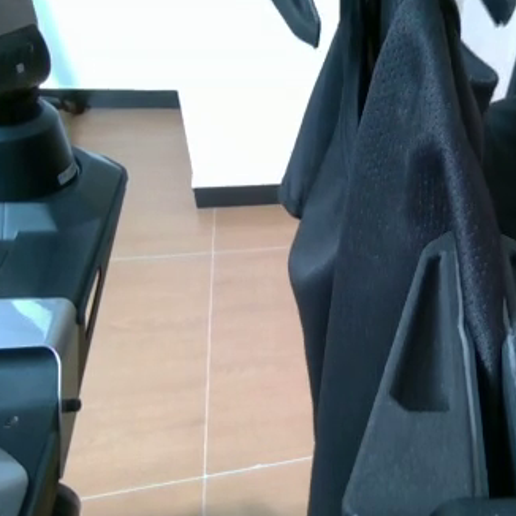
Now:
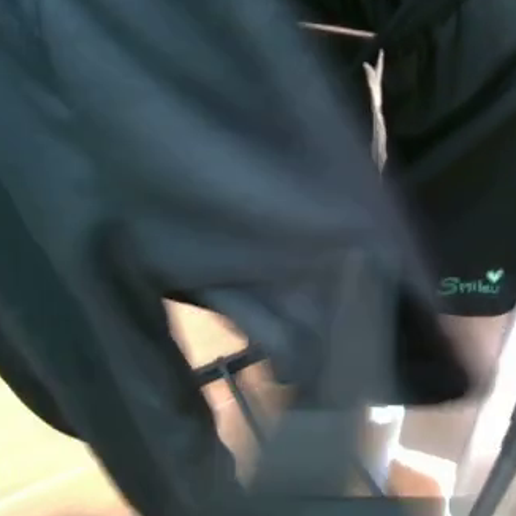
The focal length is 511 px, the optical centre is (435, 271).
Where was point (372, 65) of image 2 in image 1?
out of view
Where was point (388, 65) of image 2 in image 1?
out of view
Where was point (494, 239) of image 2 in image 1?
out of view
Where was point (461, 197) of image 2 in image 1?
out of view
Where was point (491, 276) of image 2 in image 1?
out of view
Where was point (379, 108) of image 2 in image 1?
out of view
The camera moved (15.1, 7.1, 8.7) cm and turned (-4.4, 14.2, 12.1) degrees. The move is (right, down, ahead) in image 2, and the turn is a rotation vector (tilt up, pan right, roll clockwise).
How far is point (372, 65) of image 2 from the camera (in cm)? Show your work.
Same point in image 1: out of view, so can't triangulate
Depth ≈ 46.0 cm
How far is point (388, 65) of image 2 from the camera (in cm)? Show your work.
Same point in image 1: out of view, so can't triangulate
Depth ≈ 46.4 cm
